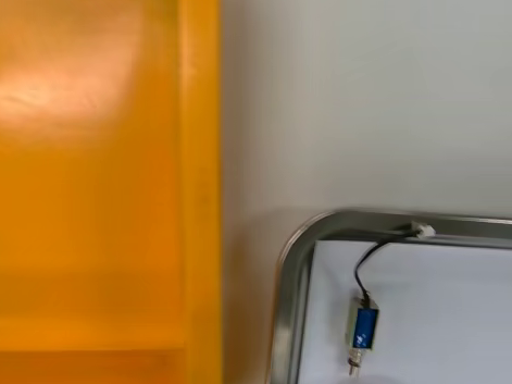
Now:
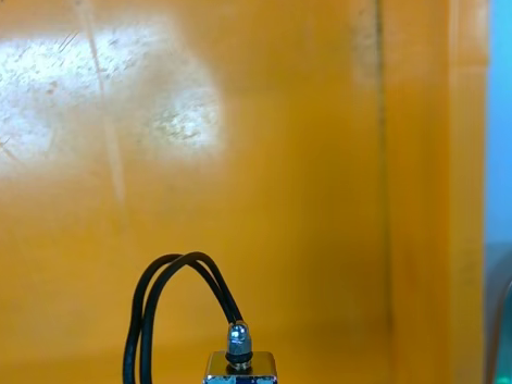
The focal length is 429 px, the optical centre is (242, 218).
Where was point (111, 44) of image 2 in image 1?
out of view
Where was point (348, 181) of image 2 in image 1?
[144, 121]
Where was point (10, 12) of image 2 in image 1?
out of view
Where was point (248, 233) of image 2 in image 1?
[38, 163]
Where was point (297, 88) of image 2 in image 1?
[94, 18]
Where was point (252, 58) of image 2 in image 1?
out of view
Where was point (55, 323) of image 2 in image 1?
out of view
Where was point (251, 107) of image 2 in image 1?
[46, 31]
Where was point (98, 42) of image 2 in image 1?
out of view
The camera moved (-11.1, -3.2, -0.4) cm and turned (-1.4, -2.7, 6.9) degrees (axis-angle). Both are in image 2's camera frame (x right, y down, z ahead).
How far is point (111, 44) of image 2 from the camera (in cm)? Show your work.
Same point in image 1: out of view, so can't triangulate
Depth: about 22.4 cm
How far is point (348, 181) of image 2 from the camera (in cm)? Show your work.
Same point in image 1: (144, 121)
Lens distortion: small
With the camera's turn undone = (144, 121) rotated by (1.4, 2.7, -6.9) degrees = (153, 122)
Parallax in x = 153 - 348 = -195 px
Pixels from centre = 153 - 242 = -89 px
Depth = (focal length * move right - pixels from centre * move ahead) / parallax = (429 * (-11.1) - (-89) * (-0.4)) / (-195) = (-4761.9 - 35.6) / (-195) = -4797.5 / (-195) = 24.6 cm
